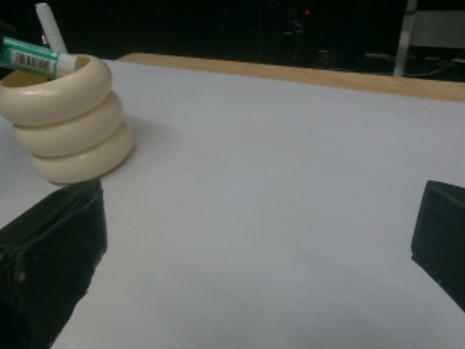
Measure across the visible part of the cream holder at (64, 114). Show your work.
Real span ~ 9.6 cm
Edge pixels: (16, 139), (120, 101)
Apparent span = sqrt((120 - 16)**2 + (139 - 101)**2) = 111 px
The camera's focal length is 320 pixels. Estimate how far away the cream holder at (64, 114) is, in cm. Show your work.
Distance from the camera = focal length * real span / apparent span = 320 * 9.6 / 111 = 27.7 cm
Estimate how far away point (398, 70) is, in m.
1.513
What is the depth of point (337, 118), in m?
0.336
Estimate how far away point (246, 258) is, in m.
0.215
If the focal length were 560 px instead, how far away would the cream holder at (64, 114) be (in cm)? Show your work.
Distance from the camera = focal length * real span / apparent span = 560 * 9.6 / 111 = 48.4 cm
